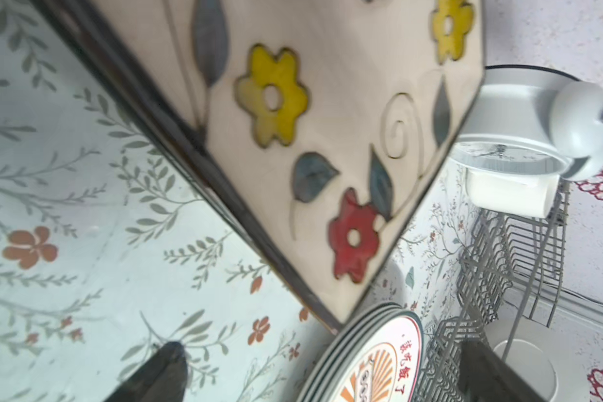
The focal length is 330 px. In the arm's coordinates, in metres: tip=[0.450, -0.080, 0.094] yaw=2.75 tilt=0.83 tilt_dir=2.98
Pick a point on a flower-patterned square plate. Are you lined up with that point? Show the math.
Flower-patterned square plate: at (272, 16)
Where the gripper would land if lowered vertically: (196, 249)
Error right in the picture ≈ 0.013 m
Error up in the picture ≈ 0.091 m
Picture right, in the arm's axes = (cos(yaw), sin(yaw)) = (cos(2.75), sin(2.75)) = (-0.924, 0.382)
Picture up, in the arm's axes = (-sin(yaw), cos(yaw)) = (-0.382, -0.924)
Move = error right · picture right + error up · picture up = 0.013 · (-0.924, 0.382) + 0.091 · (-0.382, -0.924) = (-0.047, -0.079) m
Target = tip + move = (0.450, -0.080) + (-0.047, -0.079) = (0.403, -0.159) m
Length of the move = √((-0.047)² + (-0.079)²) = 0.092 m
Lined up (within 0.02 m)? 0.092 ≥ 0.02, so no
